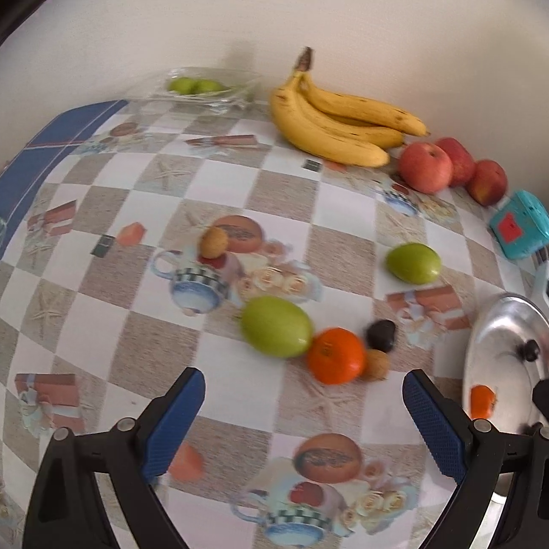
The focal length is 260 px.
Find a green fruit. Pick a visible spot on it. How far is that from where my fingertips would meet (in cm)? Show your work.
Where the fingertips would meet: at (301, 363), depth ≈ 13.1 cm
Green fruit: at (276, 327), depth ≈ 16.1 cm
Ahead = object depth − fingertip depth = 16.1 − 13.1 = 3.0 cm
Right of the fingertips ≈ -1.5 cm
Down from the fingertips ≈ -1.5 cm
Distance = √(ahead² + right² + down²) = √(3.0² + (-1.5)² + (-1.5)²) = 3.7 cm
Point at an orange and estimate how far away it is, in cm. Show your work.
Pixel: (335, 357)
Edge pixels: (306, 363), (364, 349)
Size in pixels = √((364 − 306)² + (363 − 349)²) = 60 px
Actual size ≈ 3.9 cm
Distance from the camera = focal length × actual size / size in pixels = 260 × 3.9 / 60 = 16.9 cm
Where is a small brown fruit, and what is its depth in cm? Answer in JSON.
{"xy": [213, 247], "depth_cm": 19.6}
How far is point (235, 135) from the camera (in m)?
0.286
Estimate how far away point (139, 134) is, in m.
0.265
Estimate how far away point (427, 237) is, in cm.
26.7
